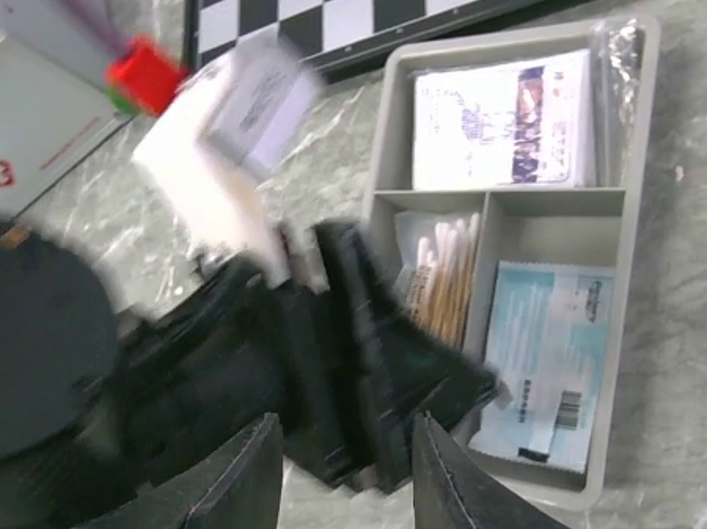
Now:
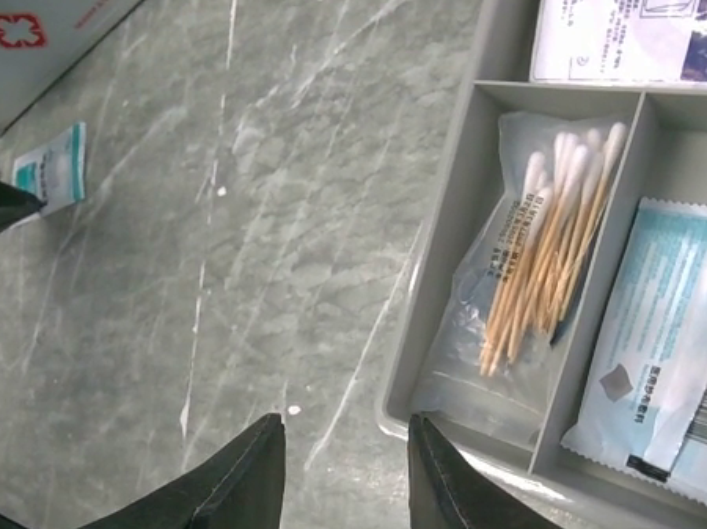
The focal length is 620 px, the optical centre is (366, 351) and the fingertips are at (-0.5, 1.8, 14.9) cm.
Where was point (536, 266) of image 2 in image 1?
[434, 316]
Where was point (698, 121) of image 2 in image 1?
[527, 208]
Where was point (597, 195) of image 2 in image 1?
[469, 262]
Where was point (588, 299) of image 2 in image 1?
[471, 336]
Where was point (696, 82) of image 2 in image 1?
[521, 183]
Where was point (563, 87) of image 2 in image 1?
[436, 191]
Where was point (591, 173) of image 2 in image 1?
[462, 248]
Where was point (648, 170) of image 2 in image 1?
[500, 242]
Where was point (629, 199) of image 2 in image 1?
[491, 263]
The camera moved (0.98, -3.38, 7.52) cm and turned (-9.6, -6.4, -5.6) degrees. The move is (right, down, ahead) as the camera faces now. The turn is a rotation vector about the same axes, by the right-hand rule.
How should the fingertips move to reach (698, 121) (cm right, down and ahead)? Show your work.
Same point in image 1: (527, 208)
Lens distortion: small
With the camera's turn undone = (527, 208) rotated by (9.6, 6.4, 5.6) degrees = (635, 107)
Shift in x = 635 - 698 = -63 px
Pixels from centre = 635 - 366 = 269 px
Depth = (focal length · move right - pixels from centre · move ahead) / shift = (620 · 0.98 - 269 · 7.52) / (-63) = (607.6 - 2022.88) / (-63) = -1415.28 / (-63) = 22.5 cm
Right of the camera = (x - centre x) · depth / focal length = (698 - 366) · 22.5 / 620 = 12.0 cm
Down from the camera = (y - centre y) · depth / focal length = (121 - 351) · 22.5 / 620 = -8.3 cm
From the fingertips = (right, down, depth) - fingertips = (12.0, -8.3, 22.5) - (-0.5, 1.8, 14.9) = (12.5, -10.1, 7.6) cm
Between the fingers? no
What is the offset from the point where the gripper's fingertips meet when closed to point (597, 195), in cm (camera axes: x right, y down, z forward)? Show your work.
Same point in image 1: (469, 262)
Lens distortion: small
With the camera's turn undone = (469, 262) rotated by (9.6, 6.4, 5.6) degrees = (561, 163)
Shift in x = 561 - 597 = -36 px
Pixels from centre = 561 - 366 = 195 px
Depth = (focal length · move right - pixels from centre · move ahead) / shift = (620 · 0.98 - 195 · 7.52) / (-36) = (607.6 - 1466.4) / (-36) = -858.8 / (-36) = 23.9 cm
Right of the camera = (x - centre x) · depth / focal length = (597 - 366) · 23.9 / 620 = 8.9 cm
Down from the camera = (y - centre y) · depth / focal length = (195 - 351) · 23.9 / 620 = -6.0 cm
From the fingertips = (right, down, depth) - fingertips = (8.9, -6.0, 23.9) - (-0.5, 1.8, 14.9) = (9.4, -7.8, 9.0) cm
Between the fingers? no
